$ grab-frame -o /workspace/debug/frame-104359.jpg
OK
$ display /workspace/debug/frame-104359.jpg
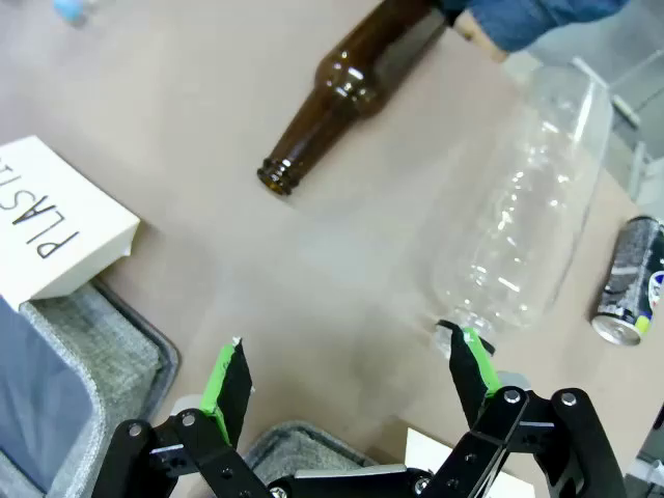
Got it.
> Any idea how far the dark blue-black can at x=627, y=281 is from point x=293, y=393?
0.255 m
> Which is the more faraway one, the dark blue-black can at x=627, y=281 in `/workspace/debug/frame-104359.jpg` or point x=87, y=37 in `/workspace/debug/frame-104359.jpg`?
Point x=87, y=37 in `/workspace/debug/frame-104359.jpg`
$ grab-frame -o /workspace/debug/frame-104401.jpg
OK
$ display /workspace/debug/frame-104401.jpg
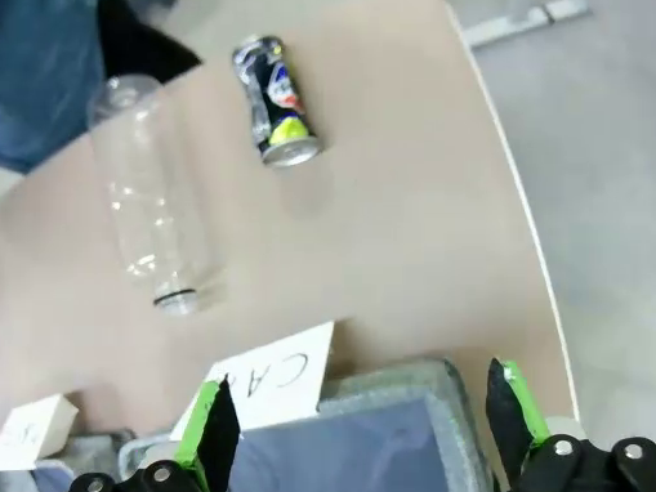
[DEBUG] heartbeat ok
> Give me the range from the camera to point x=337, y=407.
0.368 m
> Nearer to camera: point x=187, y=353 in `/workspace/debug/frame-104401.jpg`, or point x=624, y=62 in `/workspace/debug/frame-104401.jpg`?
Point x=187, y=353 in `/workspace/debug/frame-104401.jpg`
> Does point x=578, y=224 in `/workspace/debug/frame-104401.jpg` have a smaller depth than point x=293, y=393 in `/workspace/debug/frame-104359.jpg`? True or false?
False
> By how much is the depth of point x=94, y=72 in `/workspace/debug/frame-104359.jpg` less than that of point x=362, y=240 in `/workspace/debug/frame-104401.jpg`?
0.130 m
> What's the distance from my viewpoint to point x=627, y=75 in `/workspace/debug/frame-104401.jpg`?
1.035 m
